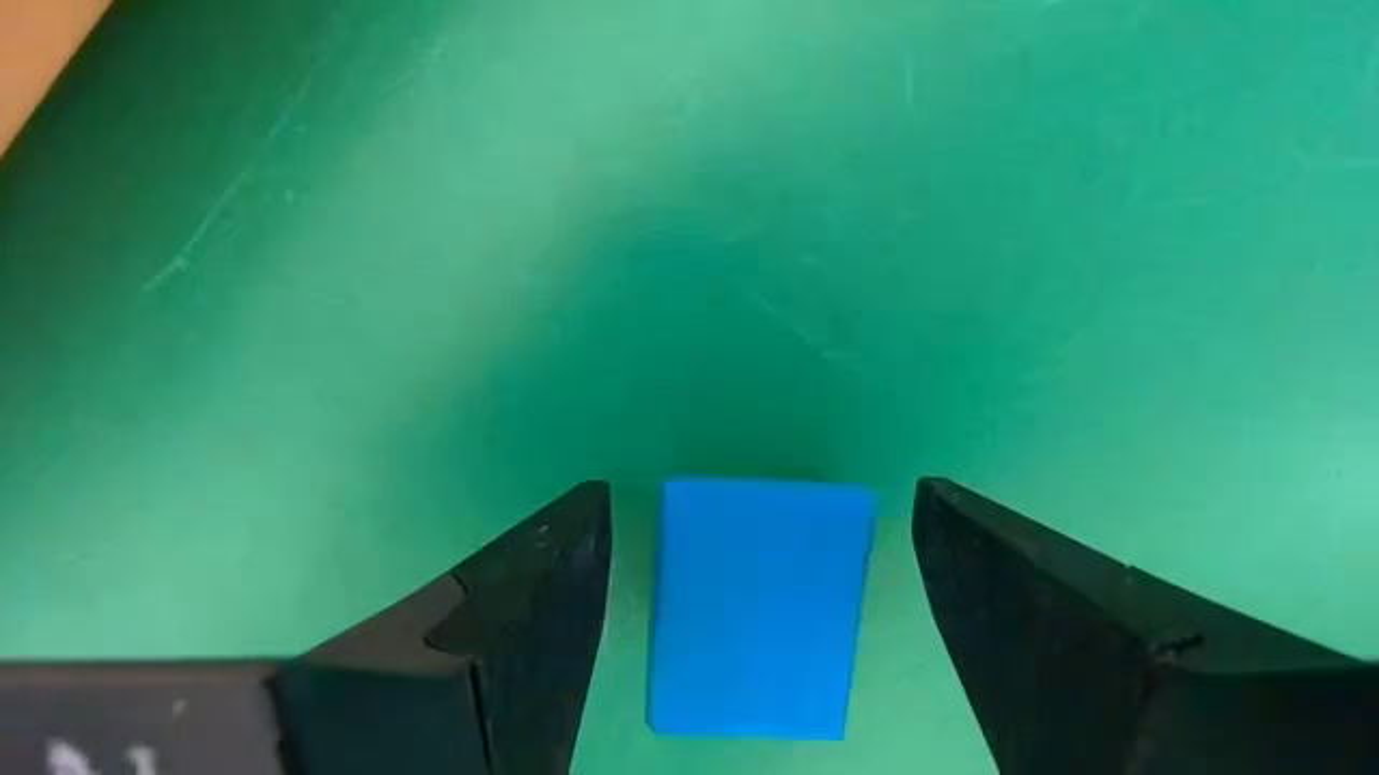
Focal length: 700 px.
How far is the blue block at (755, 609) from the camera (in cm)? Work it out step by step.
Real size ≈ 2.7 cm
Endpoints: (655, 603), (858, 616)
Apparent size = √((858 - 655)² + (616 - 603)²) = 203 px
Depth = focal length × real size / apparent size = 700 × 2.7 / 203 = 9.3 cm
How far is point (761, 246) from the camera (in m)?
0.105
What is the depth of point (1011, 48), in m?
0.102
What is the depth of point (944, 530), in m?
0.094
